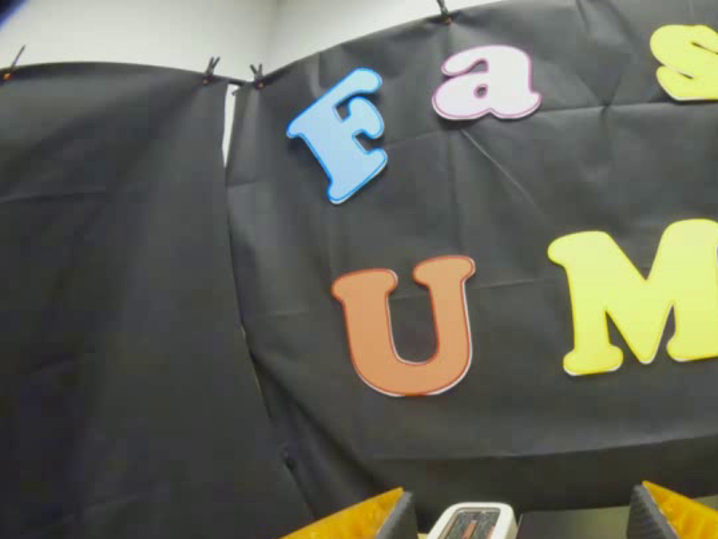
Say the depth of the spot at (281, 409).
976 mm.
Check the photo: how much farther is the spot at (490, 182) than the spot at (334, 531)?
714 mm.
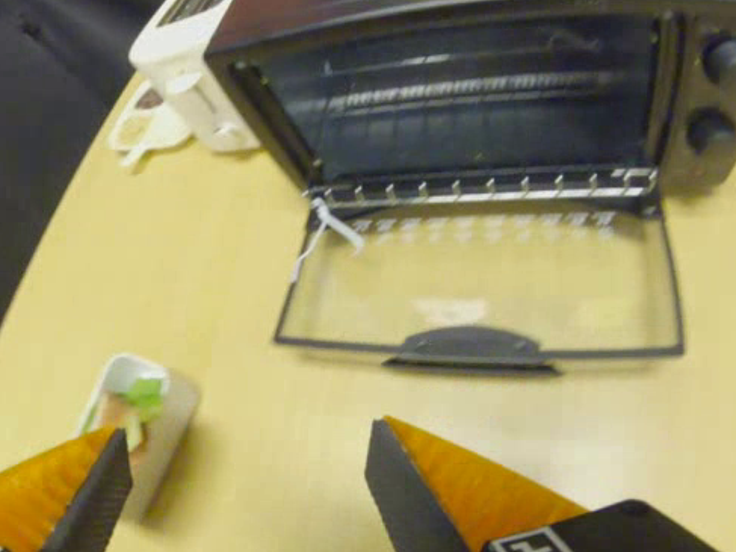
Say the depth of the spot at (77, 121).
773 mm.
